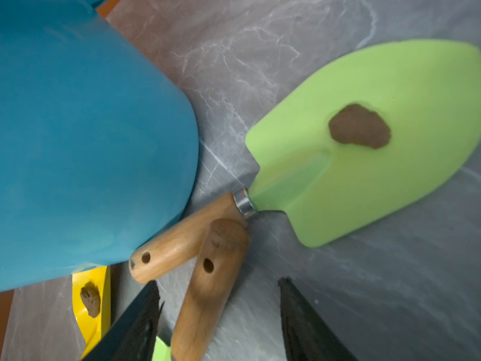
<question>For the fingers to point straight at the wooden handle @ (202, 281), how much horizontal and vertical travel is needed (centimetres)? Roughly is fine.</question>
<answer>left by 1 cm, up by 0 cm</answer>
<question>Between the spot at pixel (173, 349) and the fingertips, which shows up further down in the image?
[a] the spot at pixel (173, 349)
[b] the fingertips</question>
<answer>[a] the spot at pixel (173, 349)</answer>
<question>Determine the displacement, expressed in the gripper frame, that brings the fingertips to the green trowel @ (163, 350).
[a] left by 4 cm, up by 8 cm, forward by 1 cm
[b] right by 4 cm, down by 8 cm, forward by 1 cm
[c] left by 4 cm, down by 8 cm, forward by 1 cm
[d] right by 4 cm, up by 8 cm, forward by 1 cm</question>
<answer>[c] left by 4 cm, down by 8 cm, forward by 1 cm</answer>
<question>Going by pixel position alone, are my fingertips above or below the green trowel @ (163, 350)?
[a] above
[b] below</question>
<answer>[a] above</answer>
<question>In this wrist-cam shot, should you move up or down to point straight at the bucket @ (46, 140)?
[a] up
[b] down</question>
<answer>[a] up</answer>
